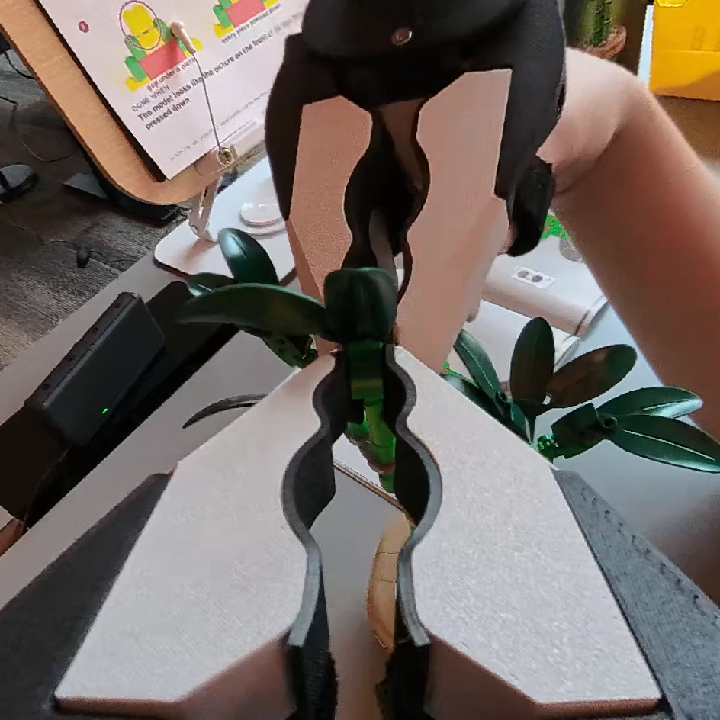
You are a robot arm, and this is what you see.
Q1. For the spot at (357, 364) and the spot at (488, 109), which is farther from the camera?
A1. The spot at (488, 109).

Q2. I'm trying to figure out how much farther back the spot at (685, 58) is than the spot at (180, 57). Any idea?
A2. Approximately 18.1 cm.

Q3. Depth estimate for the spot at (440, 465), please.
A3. Approximately 9.6 cm.

